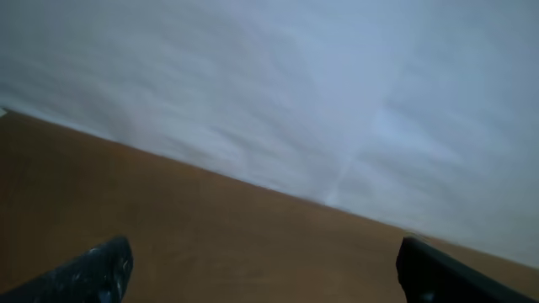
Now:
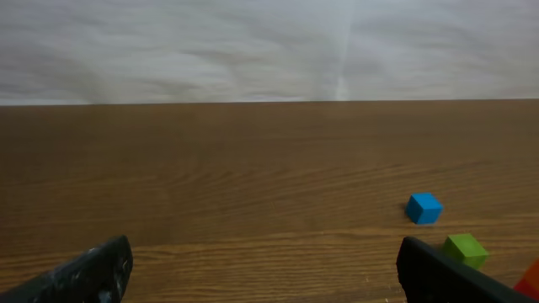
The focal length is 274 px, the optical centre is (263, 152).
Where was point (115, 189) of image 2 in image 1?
hidden
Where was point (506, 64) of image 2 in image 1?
[474, 221]
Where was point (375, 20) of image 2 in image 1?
[375, 155]
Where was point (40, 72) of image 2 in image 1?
[87, 106]
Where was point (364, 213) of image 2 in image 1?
out of view
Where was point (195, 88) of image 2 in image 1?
[210, 158]
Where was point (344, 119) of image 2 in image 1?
[326, 229]
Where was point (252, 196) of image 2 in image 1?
[226, 292]
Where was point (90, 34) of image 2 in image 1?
[141, 92]
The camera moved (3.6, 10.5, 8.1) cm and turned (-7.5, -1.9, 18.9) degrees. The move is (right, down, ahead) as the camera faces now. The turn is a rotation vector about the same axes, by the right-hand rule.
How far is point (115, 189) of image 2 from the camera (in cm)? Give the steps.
Same point in image 1: hidden, so can't triangulate
Depth by eye ~ 35.9 cm
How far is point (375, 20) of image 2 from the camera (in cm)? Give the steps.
Same point in image 1: (375, 155)
Lens distortion: small
With the camera's turn undone = (375, 155) rotated by (7.5, 1.9, -18.9) degrees = (376, 80)
Disparity in y = 80 - 20 = 60 px
Pixels from centre = 80 - 152 = -72 px
Depth = (focal length * move down - pixels from centre * move ahead) / disparity = (274 * 10.5 - (-72) * 8.1) / 60 = (2877 - (-583.2)) / 60 = 3460.2 / 60 = 57.7 cm
